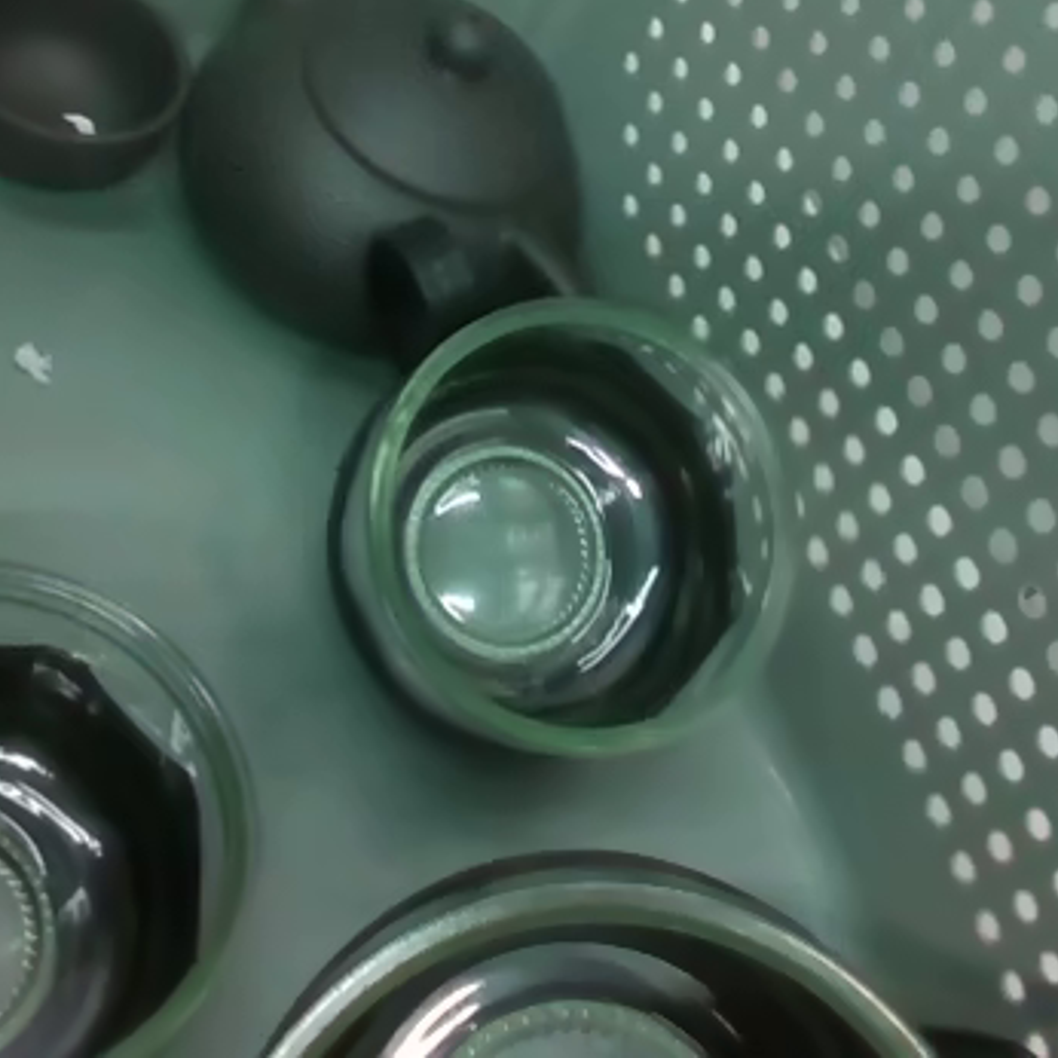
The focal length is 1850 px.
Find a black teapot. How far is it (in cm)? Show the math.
Pixel: (380, 169)
Edges: (204, 67), (577, 270)
Apparent size = sqrt((577 - 204)**2 + (270 - 67)**2) = 425 px
True size ~ 7.9 cm
Distance = focal length * true size / apparent size = 1850 * 7.9 / 425 = 34.4 cm
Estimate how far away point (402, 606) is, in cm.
29.7
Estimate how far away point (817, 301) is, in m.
0.32
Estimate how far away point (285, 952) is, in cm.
29.4
